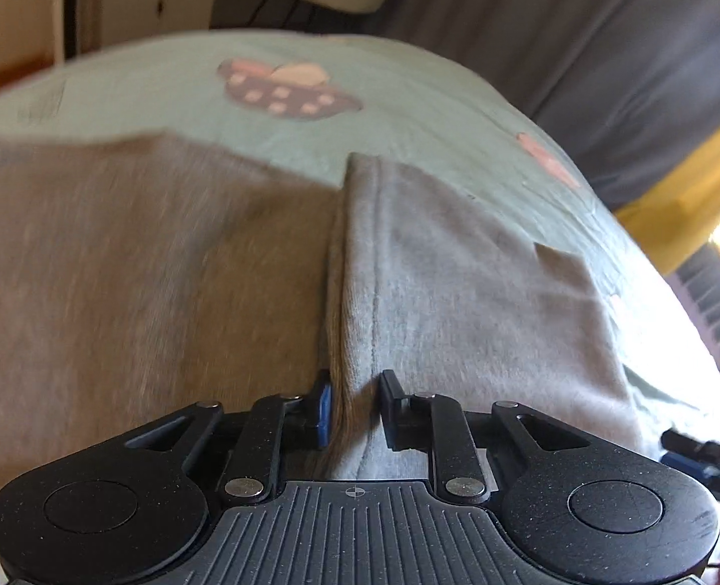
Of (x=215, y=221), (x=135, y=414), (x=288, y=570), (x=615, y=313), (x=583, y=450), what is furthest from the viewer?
(x=615, y=313)

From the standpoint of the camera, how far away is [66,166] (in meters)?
0.174

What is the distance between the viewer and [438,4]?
49.25 inches

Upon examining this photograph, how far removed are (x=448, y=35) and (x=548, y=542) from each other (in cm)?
171.2

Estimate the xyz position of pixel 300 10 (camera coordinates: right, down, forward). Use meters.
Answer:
(-0.260, -1.235, 1.308)

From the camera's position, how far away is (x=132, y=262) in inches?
6.53

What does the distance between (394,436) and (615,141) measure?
4.619 ft

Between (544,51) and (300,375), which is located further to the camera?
(544,51)

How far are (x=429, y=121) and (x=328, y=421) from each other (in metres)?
0.412

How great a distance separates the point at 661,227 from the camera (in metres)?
1.040

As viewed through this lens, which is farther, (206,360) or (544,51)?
(544,51)

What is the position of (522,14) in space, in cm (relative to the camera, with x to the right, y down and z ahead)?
(61.3, -104.3, 104.1)

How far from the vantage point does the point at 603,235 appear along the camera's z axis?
1.517ft

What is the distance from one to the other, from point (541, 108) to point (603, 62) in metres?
0.320

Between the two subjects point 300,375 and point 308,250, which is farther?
point 308,250

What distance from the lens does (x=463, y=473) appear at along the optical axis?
2.62 inches

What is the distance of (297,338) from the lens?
0.174 meters

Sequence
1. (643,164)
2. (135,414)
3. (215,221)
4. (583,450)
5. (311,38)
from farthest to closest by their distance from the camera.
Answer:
(643,164), (311,38), (215,221), (135,414), (583,450)

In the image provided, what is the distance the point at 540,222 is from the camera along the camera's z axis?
39.2cm

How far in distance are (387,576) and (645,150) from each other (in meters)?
1.444

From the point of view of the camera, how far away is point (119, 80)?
0.285 metres

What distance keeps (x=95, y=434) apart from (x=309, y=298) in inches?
4.86

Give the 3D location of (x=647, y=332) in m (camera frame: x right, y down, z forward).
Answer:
(0.367, 0.051, 0.380)
